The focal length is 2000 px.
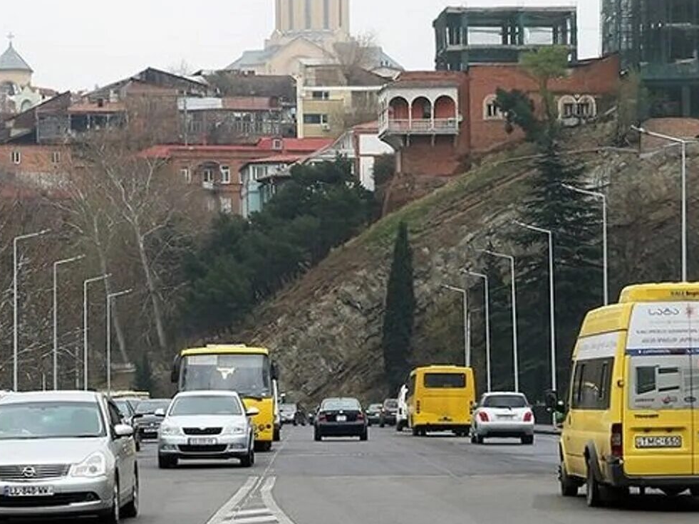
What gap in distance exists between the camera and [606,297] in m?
78.5

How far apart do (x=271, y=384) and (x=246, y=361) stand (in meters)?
1.35

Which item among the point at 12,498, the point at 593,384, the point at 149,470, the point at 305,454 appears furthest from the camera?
the point at 305,454

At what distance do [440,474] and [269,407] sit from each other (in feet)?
53.4

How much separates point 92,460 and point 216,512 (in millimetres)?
3482

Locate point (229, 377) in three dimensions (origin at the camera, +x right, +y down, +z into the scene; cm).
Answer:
(-315, 303, 5221)

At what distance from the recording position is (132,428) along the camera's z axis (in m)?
24.3

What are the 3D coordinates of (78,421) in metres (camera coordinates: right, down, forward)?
(-3.14, 1.85, 23.02)

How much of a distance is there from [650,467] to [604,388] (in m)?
1.35

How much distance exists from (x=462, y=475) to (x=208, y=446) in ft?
20.5

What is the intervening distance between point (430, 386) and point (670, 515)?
53.6 meters

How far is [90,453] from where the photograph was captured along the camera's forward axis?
72.2ft

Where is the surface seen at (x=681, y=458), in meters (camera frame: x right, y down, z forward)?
(3.92, 2.32, 23.76)

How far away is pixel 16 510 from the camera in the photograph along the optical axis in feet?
71.4

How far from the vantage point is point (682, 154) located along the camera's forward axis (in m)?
67.2

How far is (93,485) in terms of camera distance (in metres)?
21.9

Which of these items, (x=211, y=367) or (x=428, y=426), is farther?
(x=428, y=426)

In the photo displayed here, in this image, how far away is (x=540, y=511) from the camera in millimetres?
24926

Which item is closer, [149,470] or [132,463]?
[132,463]

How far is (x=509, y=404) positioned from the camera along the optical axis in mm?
61674

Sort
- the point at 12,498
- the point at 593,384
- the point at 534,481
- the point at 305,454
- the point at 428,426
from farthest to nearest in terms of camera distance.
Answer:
the point at 428,426 → the point at 305,454 → the point at 534,481 → the point at 593,384 → the point at 12,498

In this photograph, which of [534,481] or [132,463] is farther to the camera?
[534,481]

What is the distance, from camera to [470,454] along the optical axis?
50161 millimetres
